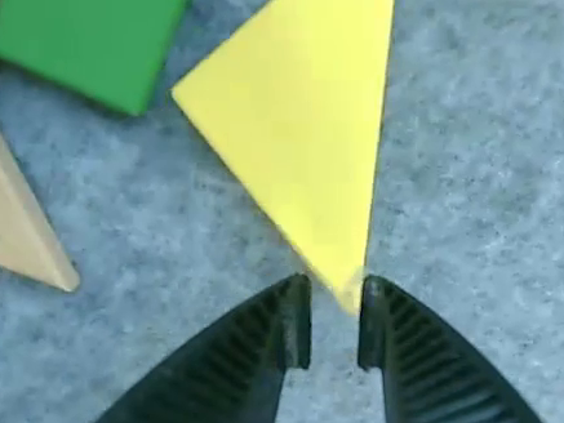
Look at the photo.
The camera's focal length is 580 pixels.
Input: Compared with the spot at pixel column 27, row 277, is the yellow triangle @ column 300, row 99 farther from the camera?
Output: No
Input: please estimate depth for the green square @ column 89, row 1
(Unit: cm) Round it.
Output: 13 cm
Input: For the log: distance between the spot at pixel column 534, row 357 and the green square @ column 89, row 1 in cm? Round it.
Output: 15 cm
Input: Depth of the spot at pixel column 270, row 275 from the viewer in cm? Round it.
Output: 16 cm
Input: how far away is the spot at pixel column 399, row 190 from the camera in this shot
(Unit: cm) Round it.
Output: 15 cm
